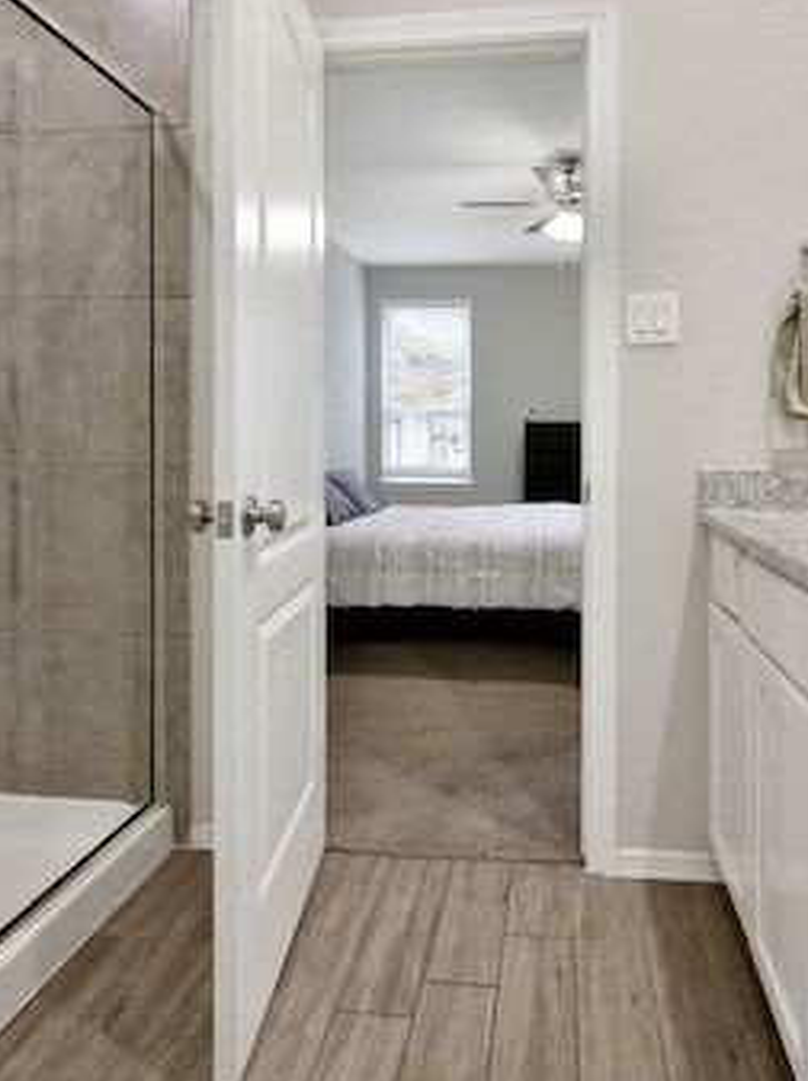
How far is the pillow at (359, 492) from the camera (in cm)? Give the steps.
Edge pixels: (328, 468), (371, 514)
True size ≈ 37.7 cm
Size in the image = √((371 - 328)² + (514 - 468)²) = 63 px
Focal length ≈ 780 px
Depth = focal length · true size / size in the image = 780 · 37.7 / 63 = 466.8 cm
